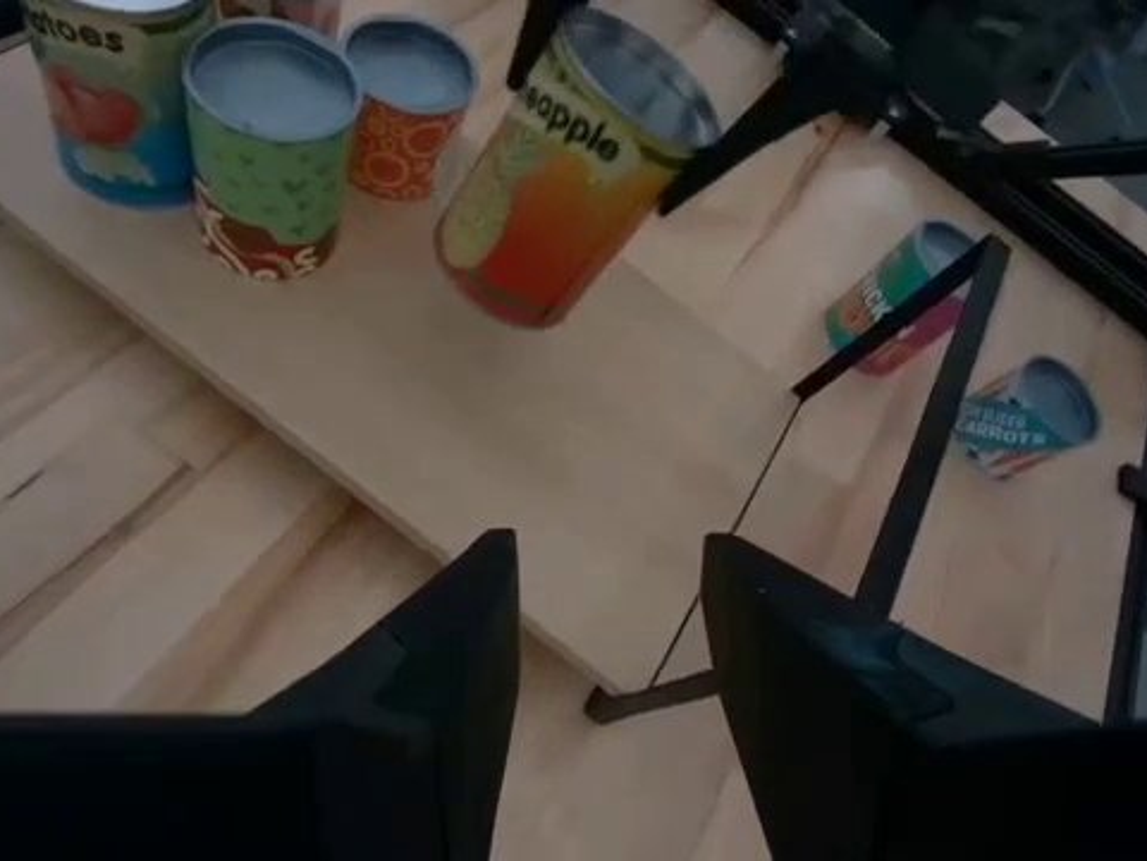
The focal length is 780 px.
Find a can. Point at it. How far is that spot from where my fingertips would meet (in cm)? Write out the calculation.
Where the fingertips would meet: pixel (622, 573), depth ≈ 11.0 cm
Can: pixel (605, 127), depth ≈ 24.5 cm
Ahead = object depth - fingertip depth = 24.5 - 11.0 = 13.5 cm
Right of the fingertips ≈ 0.7 cm
Down from the fingertips ≈ -11.7 cm
Distance = sqrt(ahead^2 + right^2 + down^2) = sqrt(13.5^2 + 0.7^2 + (-11.7)^2) = 17.9 cm
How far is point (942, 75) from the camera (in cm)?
21.7
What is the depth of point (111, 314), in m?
0.359
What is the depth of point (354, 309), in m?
0.355
